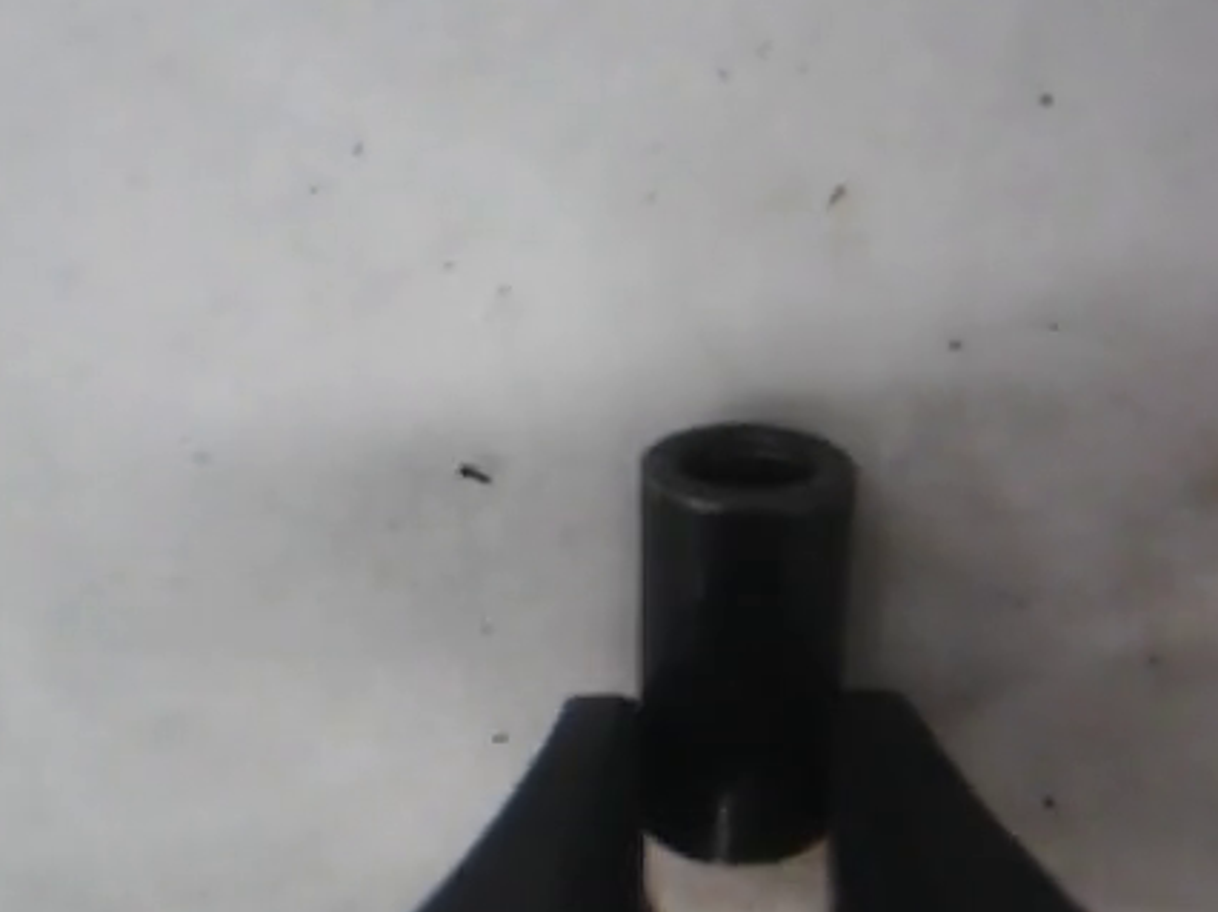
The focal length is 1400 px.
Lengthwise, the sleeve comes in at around 1.4 inches.
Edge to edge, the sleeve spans 0.7 inches.
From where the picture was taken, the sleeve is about 4.2 inches away.
